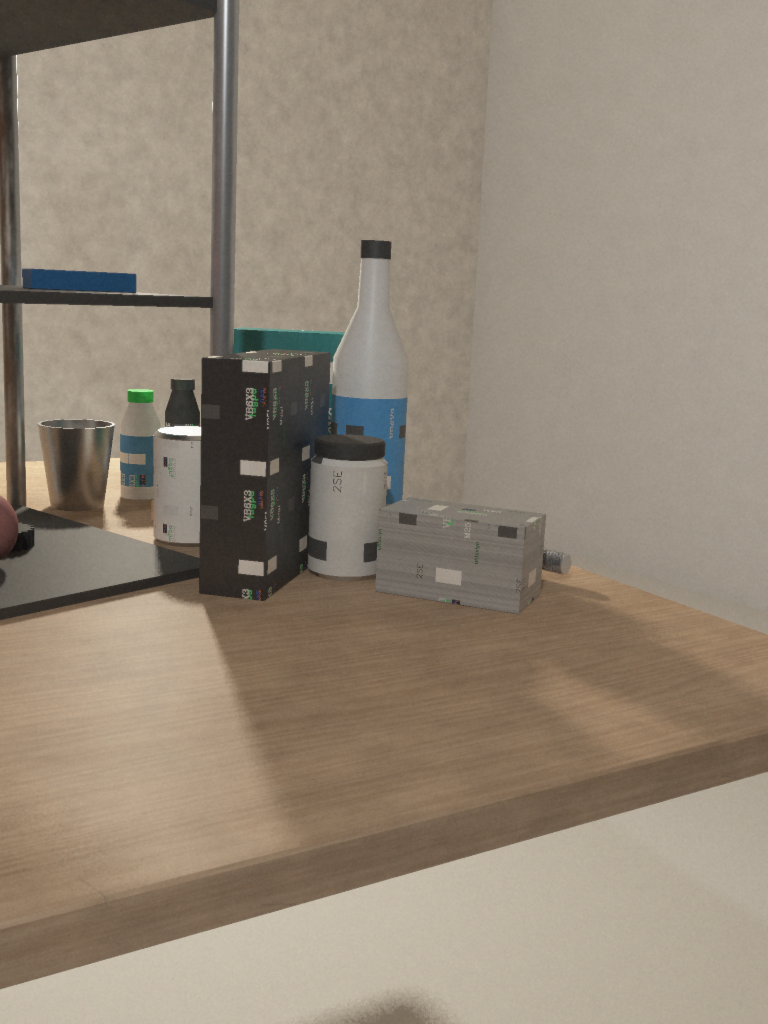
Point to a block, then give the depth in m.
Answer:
(78, 280), 0.919 m

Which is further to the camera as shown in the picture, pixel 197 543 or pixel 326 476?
pixel 197 543

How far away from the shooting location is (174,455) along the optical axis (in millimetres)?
1039

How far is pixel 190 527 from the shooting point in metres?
1.05

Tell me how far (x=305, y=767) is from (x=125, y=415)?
771 millimetres

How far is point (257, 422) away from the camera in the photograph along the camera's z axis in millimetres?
862

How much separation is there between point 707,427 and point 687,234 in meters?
0.71

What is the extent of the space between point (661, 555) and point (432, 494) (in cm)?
118.2

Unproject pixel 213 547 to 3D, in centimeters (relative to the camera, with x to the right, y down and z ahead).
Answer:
(-14.0, 2.9, 89.2)

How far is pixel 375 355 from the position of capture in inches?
41.39

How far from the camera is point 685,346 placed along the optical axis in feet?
13.26

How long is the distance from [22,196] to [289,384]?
10.191ft

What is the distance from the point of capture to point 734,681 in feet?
2.46

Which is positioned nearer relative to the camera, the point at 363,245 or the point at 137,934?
the point at 137,934

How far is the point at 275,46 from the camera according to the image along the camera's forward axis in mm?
4094

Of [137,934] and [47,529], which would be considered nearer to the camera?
[137,934]

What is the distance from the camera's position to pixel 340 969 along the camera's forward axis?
172.8cm

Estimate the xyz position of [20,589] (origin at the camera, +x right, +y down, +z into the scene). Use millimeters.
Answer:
(-288, 61, 861)
